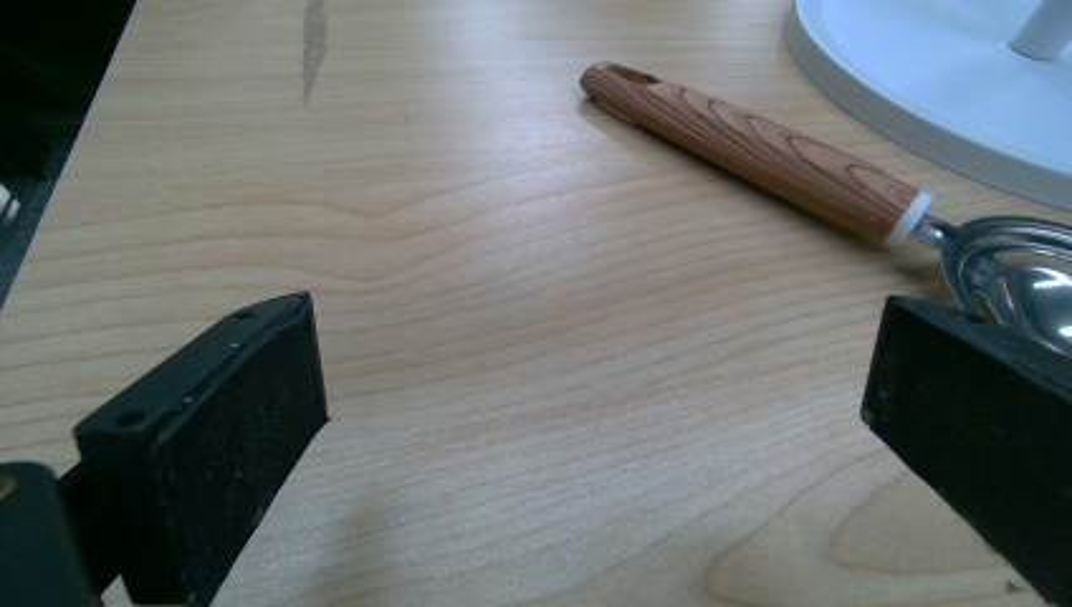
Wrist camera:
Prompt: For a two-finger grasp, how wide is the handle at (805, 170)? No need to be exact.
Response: About 0.02 m, judging by the image.

